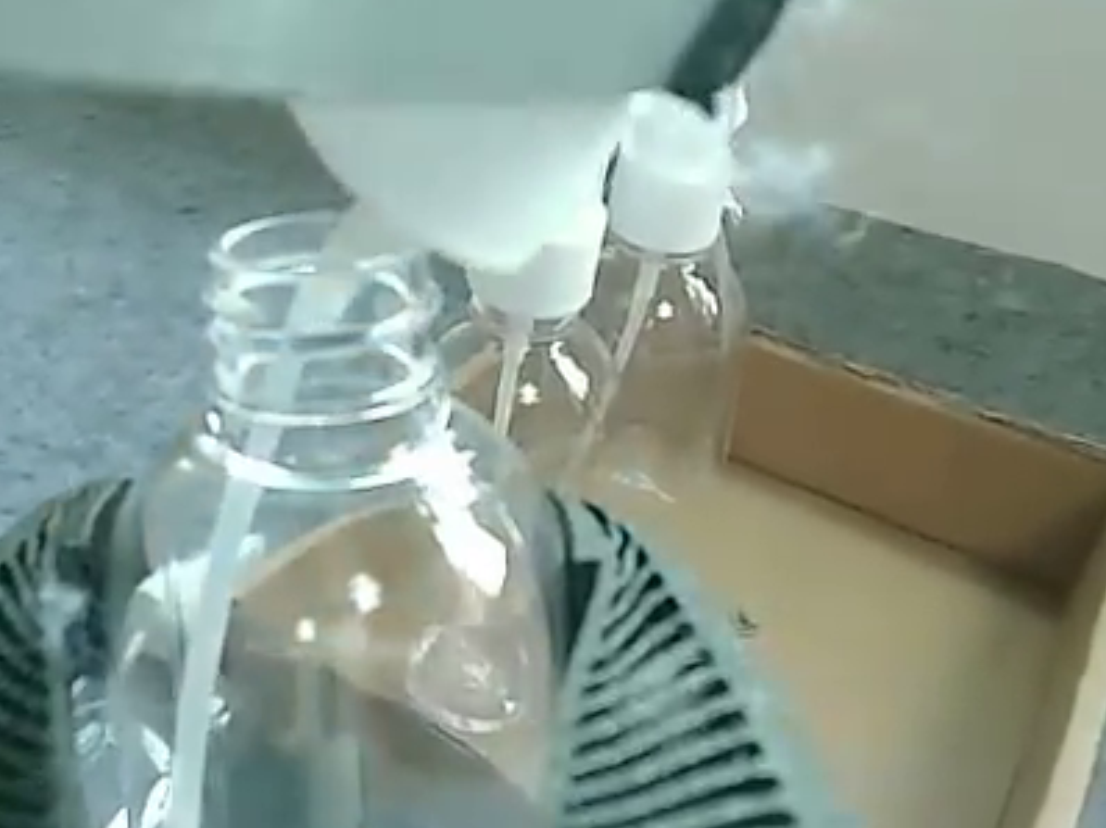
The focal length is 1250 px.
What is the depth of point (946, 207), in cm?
45.1
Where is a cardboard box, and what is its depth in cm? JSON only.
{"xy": [926, 559], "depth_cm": 31.3}
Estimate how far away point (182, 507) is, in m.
0.108
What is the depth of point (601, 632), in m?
0.101
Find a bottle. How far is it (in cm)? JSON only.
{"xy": [354, 787], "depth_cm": 10.6}
